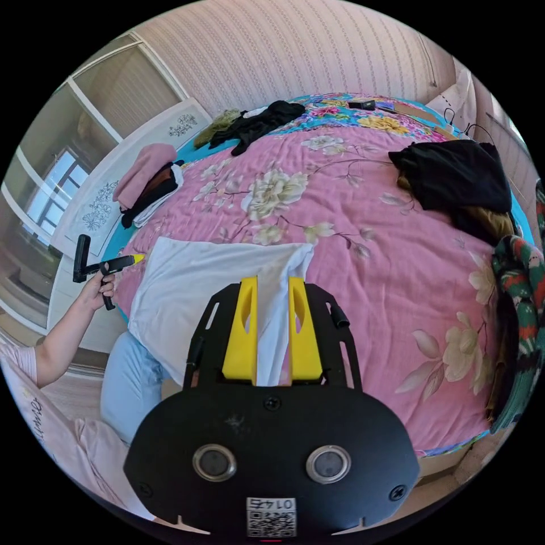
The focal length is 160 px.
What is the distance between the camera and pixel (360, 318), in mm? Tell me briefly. In camera coordinates, pixel (360, 318) has a depth of 159 millimetres.
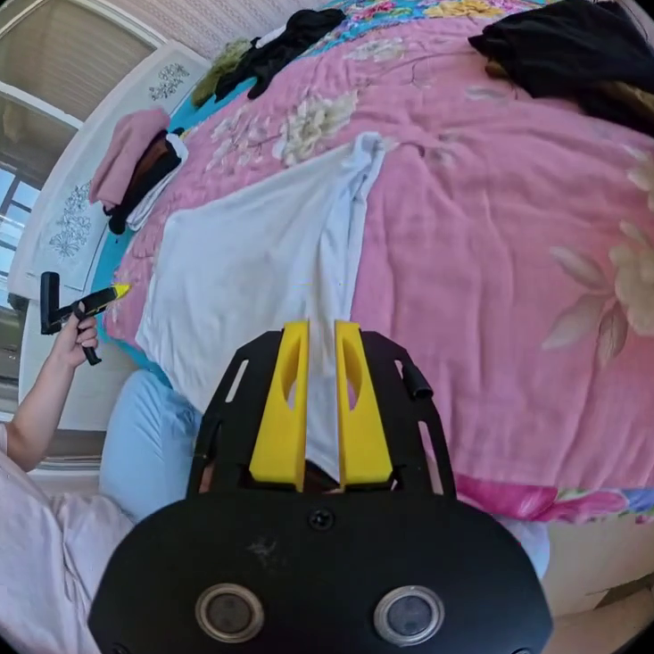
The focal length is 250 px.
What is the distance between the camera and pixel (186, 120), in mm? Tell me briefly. In camera coordinates, pixel (186, 120) has a depth of 738 millimetres.
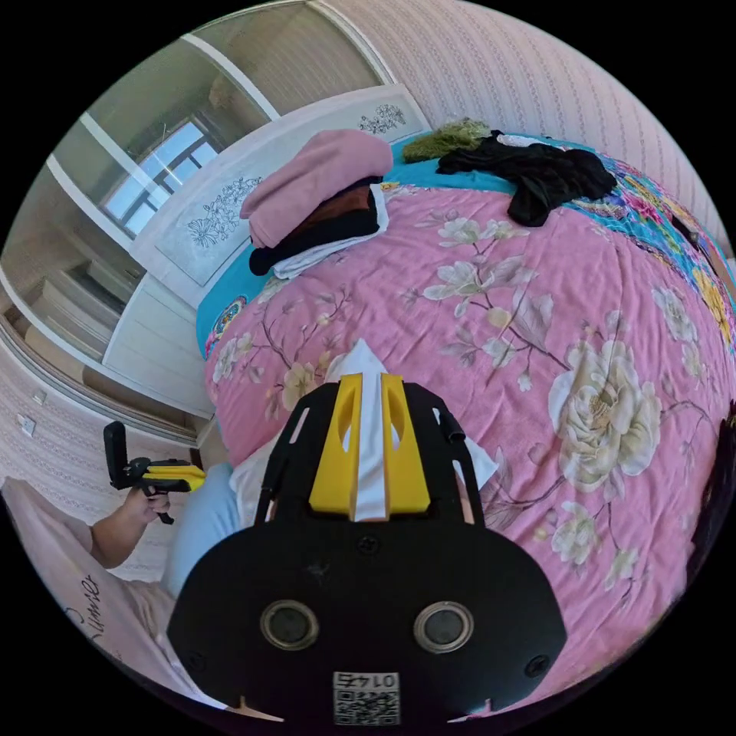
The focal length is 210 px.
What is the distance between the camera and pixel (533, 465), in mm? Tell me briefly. In camera coordinates, pixel (533, 465) has a depth of 145 millimetres.
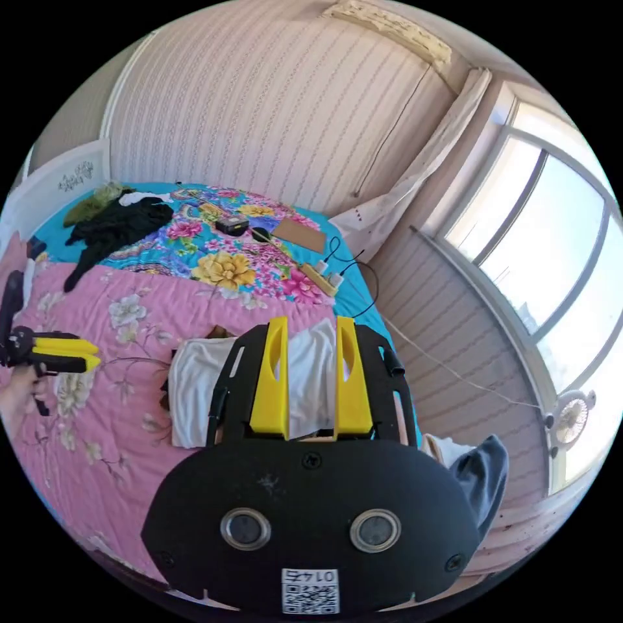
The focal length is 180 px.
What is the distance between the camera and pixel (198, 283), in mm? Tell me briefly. In camera coordinates, pixel (198, 283) has a depth of 439 millimetres.
